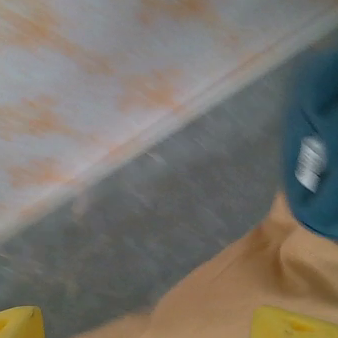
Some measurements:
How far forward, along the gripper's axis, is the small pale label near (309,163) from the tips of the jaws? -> Roughly 74mm
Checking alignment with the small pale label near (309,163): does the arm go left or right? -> Right
